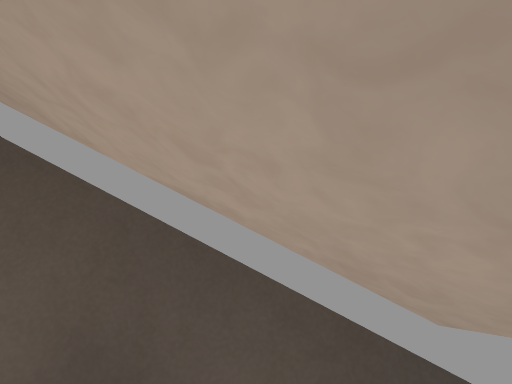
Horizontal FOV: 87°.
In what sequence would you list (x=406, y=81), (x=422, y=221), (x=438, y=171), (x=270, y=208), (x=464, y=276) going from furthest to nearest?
(x=270, y=208) → (x=464, y=276) → (x=422, y=221) → (x=438, y=171) → (x=406, y=81)

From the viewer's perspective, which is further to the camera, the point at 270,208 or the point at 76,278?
the point at 76,278

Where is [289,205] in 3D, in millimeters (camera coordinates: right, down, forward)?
(218, 88, 1763)

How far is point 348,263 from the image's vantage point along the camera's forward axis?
2.286m

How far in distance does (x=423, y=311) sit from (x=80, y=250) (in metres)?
3.348

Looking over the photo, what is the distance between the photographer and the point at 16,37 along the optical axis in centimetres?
148.7

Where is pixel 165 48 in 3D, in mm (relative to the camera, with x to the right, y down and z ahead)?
(-330, -523, 987)

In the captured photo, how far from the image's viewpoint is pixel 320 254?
8.048 ft

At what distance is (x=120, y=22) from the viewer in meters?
0.978

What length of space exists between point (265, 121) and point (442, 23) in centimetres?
64.7

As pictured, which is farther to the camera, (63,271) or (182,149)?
(63,271)

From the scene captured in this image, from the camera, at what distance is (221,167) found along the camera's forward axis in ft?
5.710

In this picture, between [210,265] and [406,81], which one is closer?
[406,81]

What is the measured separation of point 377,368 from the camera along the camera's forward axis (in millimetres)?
2534

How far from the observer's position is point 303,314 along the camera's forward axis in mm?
2650

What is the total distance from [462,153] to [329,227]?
105.5 cm

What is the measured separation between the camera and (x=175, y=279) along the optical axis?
2.677 metres

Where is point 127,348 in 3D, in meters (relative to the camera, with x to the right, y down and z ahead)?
(-1.161, 1.414, 2.447)

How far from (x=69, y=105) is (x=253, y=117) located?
69.99 inches

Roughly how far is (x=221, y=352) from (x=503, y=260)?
2.249 meters

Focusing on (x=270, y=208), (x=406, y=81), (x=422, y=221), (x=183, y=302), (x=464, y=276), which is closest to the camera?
(x=406, y=81)

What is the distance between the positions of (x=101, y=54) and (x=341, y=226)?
5.070 feet

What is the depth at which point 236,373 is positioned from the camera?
96.09 inches
